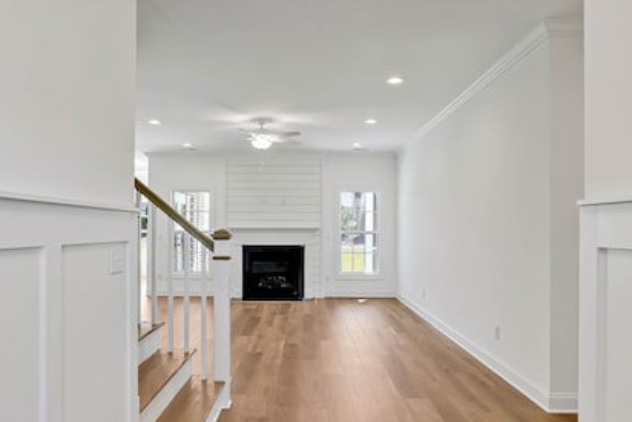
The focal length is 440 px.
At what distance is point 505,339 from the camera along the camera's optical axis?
12.0 feet

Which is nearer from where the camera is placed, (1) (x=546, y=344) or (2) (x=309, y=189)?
(1) (x=546, y=344)

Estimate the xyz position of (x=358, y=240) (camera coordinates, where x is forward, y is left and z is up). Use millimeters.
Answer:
(8089, -752, -553)

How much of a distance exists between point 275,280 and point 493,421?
17.7ft

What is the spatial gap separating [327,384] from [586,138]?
269cm

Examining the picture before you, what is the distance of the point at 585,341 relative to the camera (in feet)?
4.29

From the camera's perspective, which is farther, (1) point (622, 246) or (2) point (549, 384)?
(2) point (549, 384)

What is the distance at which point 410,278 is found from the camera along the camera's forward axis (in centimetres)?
691

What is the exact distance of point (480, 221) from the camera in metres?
4.19

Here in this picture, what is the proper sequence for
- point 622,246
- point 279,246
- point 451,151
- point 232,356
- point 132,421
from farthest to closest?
point 279,246 > point 451,151 > point 232,356 > point 132,421 > point 622,246

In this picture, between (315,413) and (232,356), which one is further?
(232,356)

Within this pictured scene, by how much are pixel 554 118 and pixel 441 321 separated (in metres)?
3.00

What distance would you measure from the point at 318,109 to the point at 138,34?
7.86ft

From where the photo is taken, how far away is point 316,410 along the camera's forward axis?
2.91m

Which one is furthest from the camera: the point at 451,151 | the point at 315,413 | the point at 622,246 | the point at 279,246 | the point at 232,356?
the point at 279,246

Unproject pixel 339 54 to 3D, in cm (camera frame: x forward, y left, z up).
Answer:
(353, -18, 121)

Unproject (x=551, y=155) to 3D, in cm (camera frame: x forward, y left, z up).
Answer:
(306, -158, 36)

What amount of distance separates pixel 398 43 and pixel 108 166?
2.36m

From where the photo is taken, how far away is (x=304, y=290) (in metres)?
7.73

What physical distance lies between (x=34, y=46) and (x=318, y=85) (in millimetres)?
3184

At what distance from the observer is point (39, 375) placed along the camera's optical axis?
1.25 m

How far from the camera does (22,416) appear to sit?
1174 millimetres

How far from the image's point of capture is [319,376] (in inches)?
142
